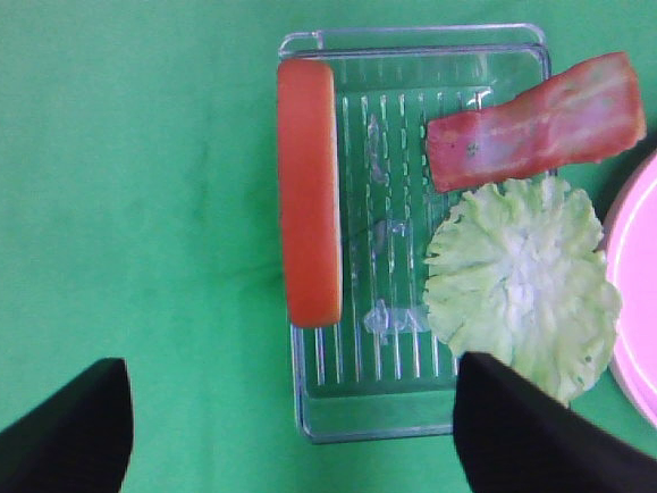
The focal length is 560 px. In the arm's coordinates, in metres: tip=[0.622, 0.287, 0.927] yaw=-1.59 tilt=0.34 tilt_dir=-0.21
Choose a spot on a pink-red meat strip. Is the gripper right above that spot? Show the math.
Pink-red meat strip: at (539, 119)
Spot straight below the gripper: (260, 294)
Gap right in the image ≈ 0.137 m
Gap up in the image ≈ 0.094 m
Image right, in the arm's axes = (cos(yaw), sin(yaw)) = (cos(-1.59), sin(-1.59)) = (-0.019, -1.000)
Image up, in the arm's axes = (-sin(yaw), cos(yaw)) = (1.000, -0.019)
Move = gap right · image right + gap up · image up = 0.137 · (-0.019, -1.000) + 0.094 · (1.000, -0.019) = (0.091, -0.139) m
Goal = tip + move = (0.622, 0.287) + (0.091, -0.139) = (0.713, 0.148) m
Length of the move = √(0.091² + (-0.139)²) = 0.166 m
Lined up (within 0.02 m)? 0.166 ≥ 0.02, so no
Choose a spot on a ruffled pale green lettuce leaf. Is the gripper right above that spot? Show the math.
Ruffled pale green lettuce leaf: at (521, 285)
Spot straight below the gripper: (260, 294)
Gap right in the image ≈ 0.139 m
Gap up in the image ≈ 0.009 m
Image right, in the arm's axes = (cos(yaw), sin(yaw)) = (cos(-1.59), sin(-1.59)) = (-0.019, -1.000)
Image up, in the arm's axes = (-sin(yaw), cos(yaw)) = (1.000, -0.019)
Move = gap right · image right + gap up · image up = 0.139 · (-0.019, -1.000) + 0.009 · (1.000, -0.019) = (0.006, -0.139) m
Goal = tip + move = (0.622, 0.287) + (0.006, -0.139) = (0.628, 0.148) m
Length of the move = √(0.006² + (-0.139)²) = 0.139 m
Lined up (within 0.02 m)? 0.139 ≥ 0.02, so no
